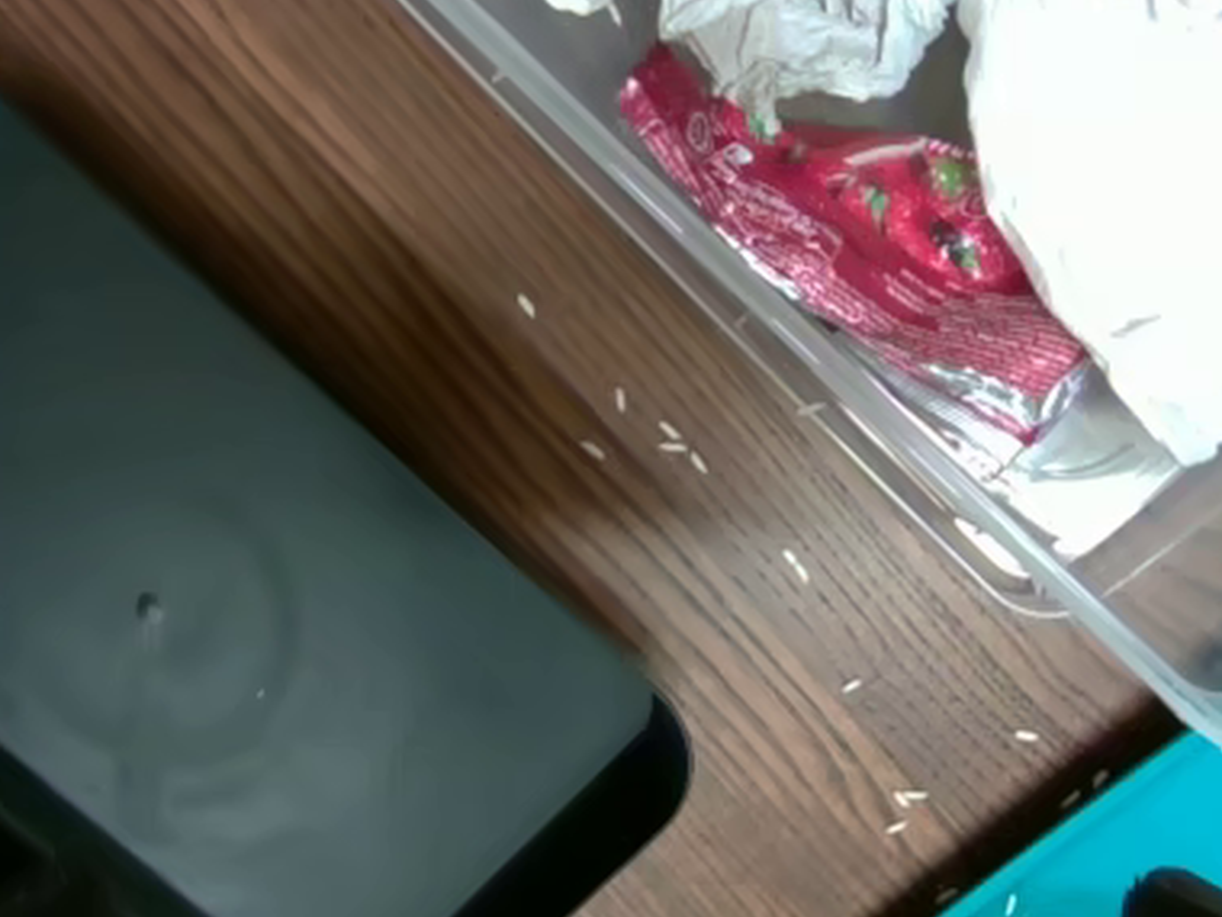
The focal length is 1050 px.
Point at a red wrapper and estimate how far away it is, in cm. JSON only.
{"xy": [847, 210], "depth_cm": 23.5}
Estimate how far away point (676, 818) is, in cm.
30.3
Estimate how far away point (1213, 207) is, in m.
0.231
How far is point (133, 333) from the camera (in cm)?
27.7
